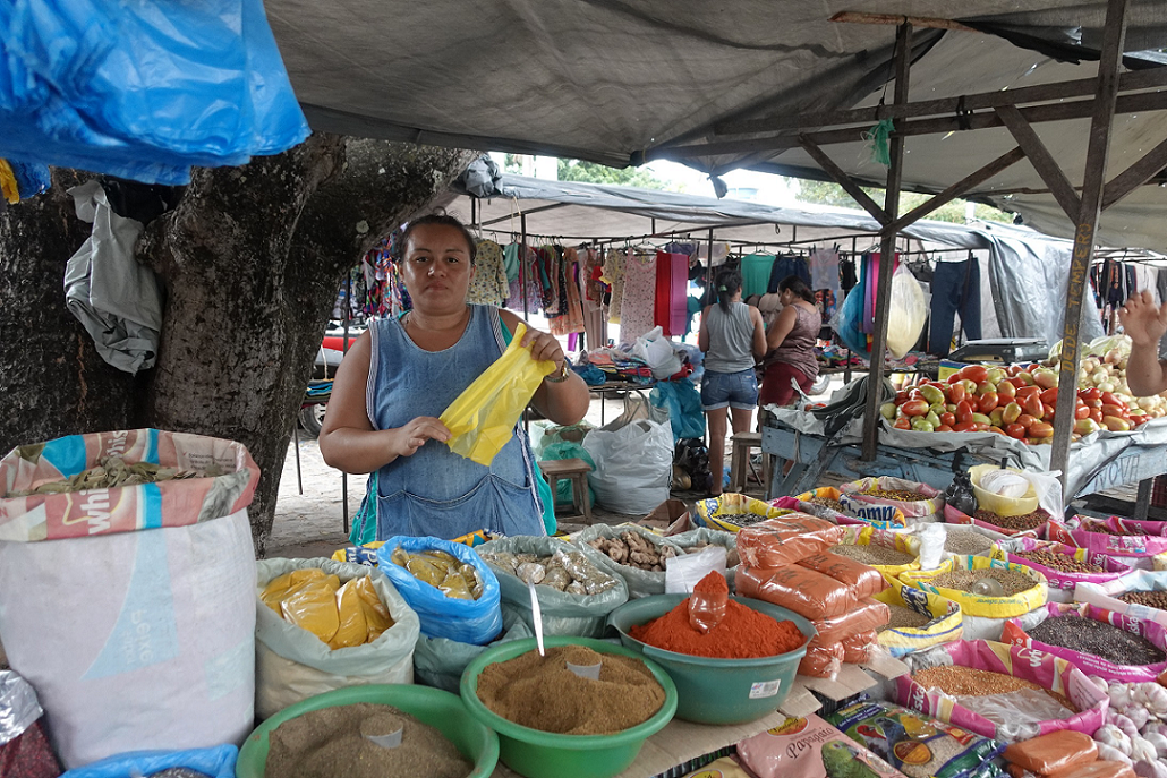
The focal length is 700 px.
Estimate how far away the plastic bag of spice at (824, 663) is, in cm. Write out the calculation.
Edge pixels: (800, 661), (843, 661)
True size ≈ 9.0 cm
Size in the image = 843 - 800 = 43 px
Distance = focal length * true size / size in the image = 700 * 9.0 / 43 = 146.5 cm
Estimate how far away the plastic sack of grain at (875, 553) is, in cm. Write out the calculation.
Edge pixels: (832, 547), (919, 566)
True size ≈ 32.7 cm
Size in the image = sqrt((919 - 832)^2 + (566 - 547)^2) = 89 px
Distance = focal length * true size / size in the image = 700 * 32.7 / 89 = 257.2 cm
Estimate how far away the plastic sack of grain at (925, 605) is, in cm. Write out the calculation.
Edge pixels: (879, 632), (962, 632)
True size ≈ 24.3 cm
Size in the image = 962 - 879 = 83 px
Distance = focal length * true size / size in the image = 700 * 24.3 / 83 = 204.9 cm
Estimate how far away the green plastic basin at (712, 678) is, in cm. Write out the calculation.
Edge pixels: (609, 624), (816, 630)
True size ≈ 38.1 cm
Size in the image = sqrt((816 - 609)^2 + (630 - 624)^2) = 207 px
Distance = focal length * true size / size in the image = 700 * 38.1 / 207 = 128.8 cm
